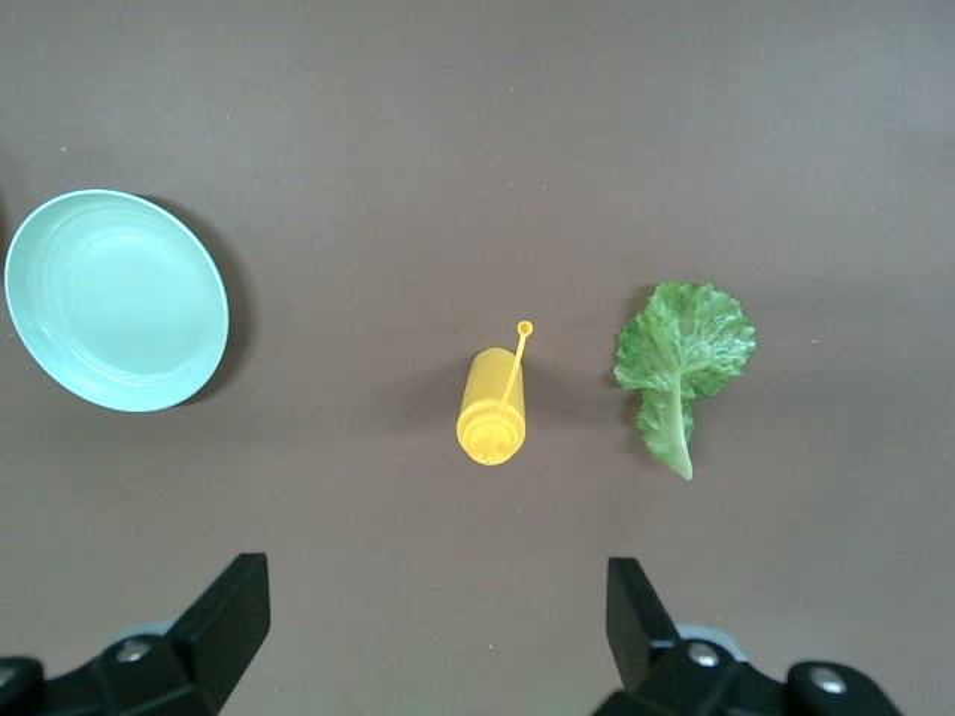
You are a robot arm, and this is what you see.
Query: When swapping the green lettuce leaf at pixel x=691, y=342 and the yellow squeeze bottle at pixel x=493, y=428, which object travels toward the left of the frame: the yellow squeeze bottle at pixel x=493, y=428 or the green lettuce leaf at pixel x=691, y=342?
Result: the green lettuce leaf
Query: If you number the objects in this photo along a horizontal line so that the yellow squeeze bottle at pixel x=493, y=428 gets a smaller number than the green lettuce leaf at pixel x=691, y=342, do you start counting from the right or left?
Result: left
